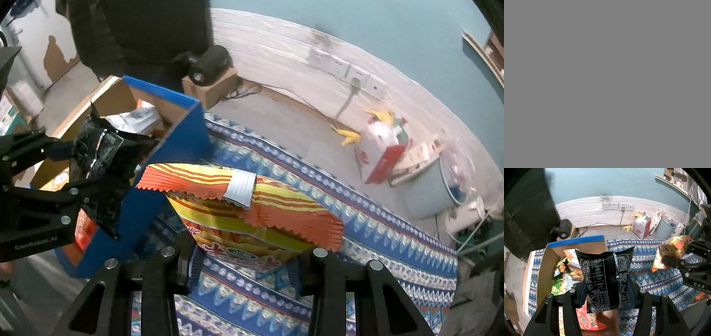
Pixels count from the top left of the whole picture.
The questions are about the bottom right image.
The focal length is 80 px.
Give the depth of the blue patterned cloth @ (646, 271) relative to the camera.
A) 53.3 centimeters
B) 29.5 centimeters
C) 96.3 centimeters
B
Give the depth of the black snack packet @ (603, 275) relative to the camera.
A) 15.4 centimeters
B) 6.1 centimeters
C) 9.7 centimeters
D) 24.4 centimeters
C
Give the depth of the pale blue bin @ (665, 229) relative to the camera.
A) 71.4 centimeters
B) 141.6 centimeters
A
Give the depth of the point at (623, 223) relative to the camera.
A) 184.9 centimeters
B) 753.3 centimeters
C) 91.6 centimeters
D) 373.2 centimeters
C
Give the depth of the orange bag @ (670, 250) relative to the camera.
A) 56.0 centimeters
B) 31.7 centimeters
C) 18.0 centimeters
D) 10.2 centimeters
D
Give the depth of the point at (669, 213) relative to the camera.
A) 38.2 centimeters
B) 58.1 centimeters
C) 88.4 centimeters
B
